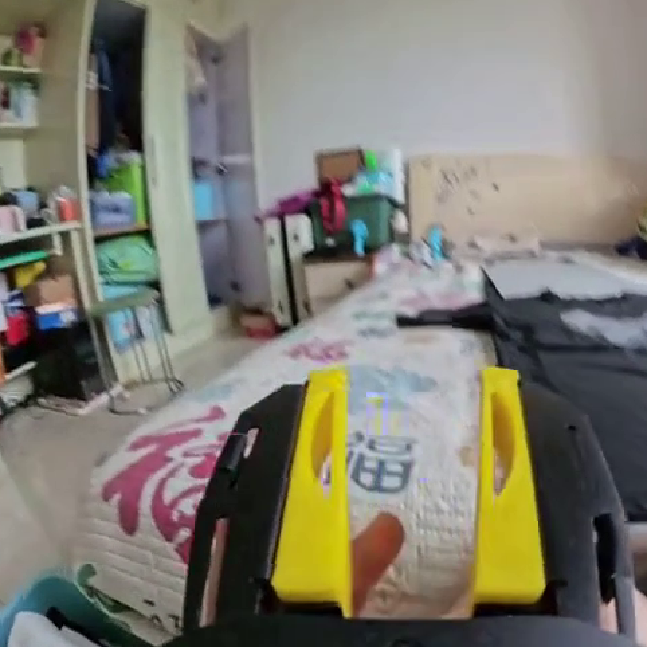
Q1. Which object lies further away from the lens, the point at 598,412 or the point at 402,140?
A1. The point at 402,140 sits farther back.

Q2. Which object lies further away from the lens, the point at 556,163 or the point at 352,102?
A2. The point at 352,102 sits farther back.

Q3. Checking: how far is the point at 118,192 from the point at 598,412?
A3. It's about 3.53 metres.

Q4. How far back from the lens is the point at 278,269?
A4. Estimated at 3.35 metres.

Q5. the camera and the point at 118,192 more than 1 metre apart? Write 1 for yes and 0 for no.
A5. 1

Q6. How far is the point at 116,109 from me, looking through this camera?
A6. It's roughly 2.76 metres from the lens.

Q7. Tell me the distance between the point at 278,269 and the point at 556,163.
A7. The distance is about 2.61 metres.

